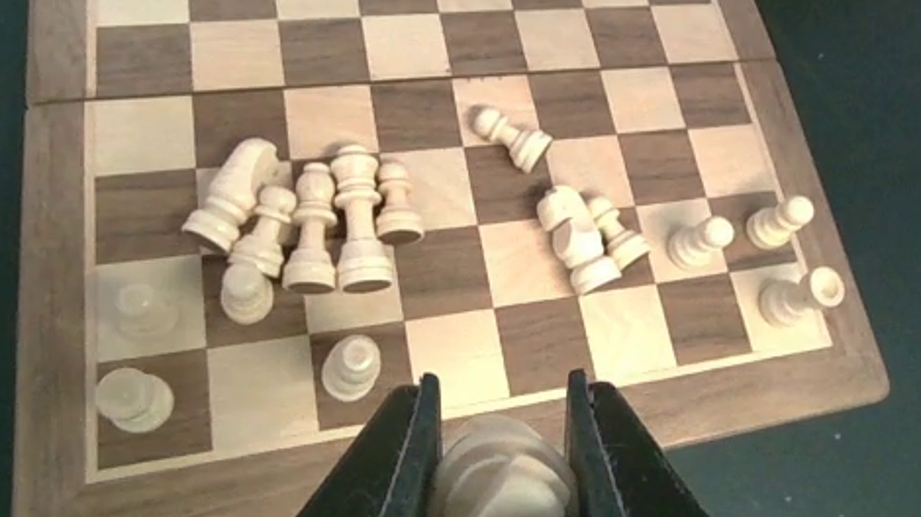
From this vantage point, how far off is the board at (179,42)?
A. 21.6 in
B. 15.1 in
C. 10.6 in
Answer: C.
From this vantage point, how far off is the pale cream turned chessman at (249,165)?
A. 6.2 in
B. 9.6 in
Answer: B.
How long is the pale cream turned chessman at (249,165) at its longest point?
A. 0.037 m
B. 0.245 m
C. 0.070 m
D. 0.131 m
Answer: A.
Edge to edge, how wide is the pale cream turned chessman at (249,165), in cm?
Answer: 1.5 cm.
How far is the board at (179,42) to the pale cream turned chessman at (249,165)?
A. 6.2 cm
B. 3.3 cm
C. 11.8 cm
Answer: A.
